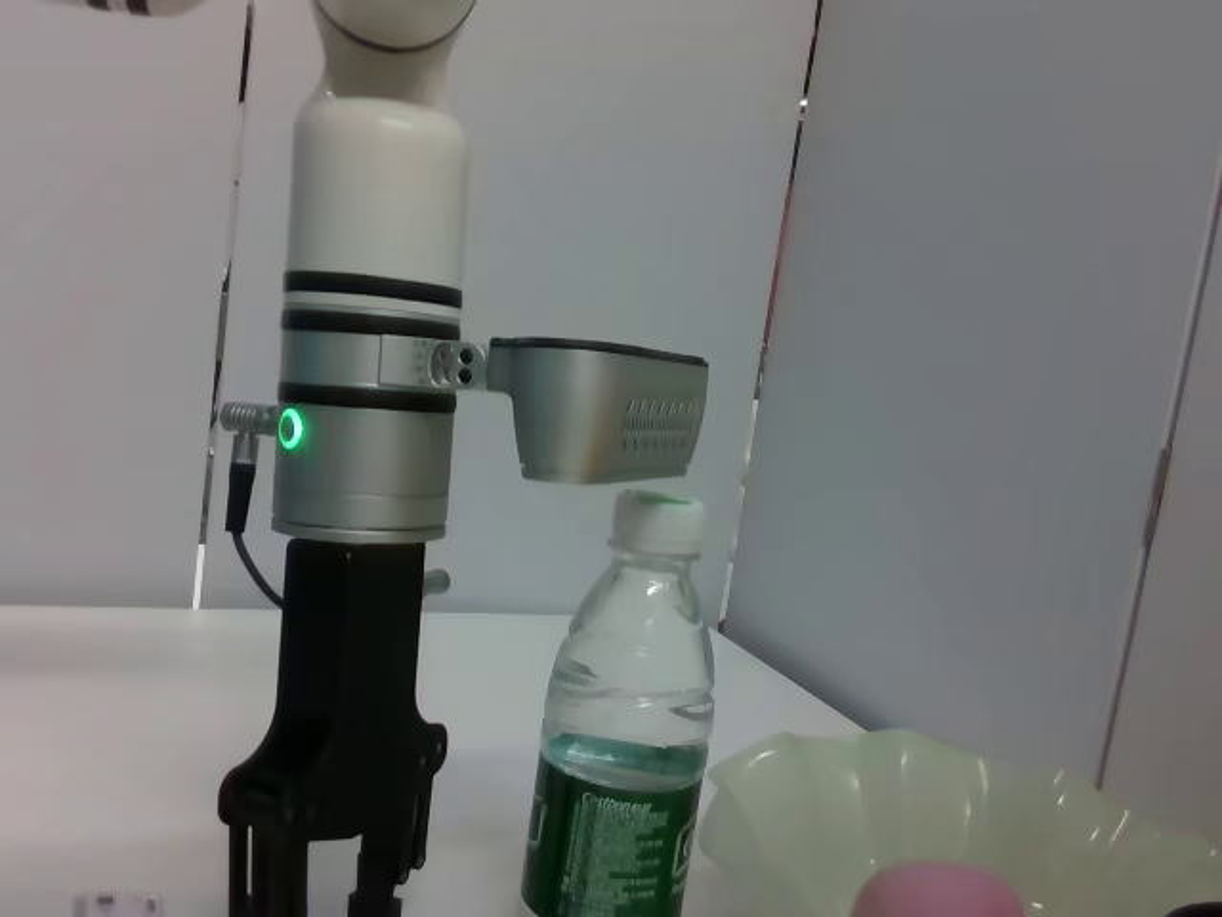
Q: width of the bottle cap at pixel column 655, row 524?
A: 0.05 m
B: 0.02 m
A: B
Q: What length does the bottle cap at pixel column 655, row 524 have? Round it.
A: 0.03 m
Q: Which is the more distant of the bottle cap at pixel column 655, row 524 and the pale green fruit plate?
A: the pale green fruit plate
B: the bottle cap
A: A
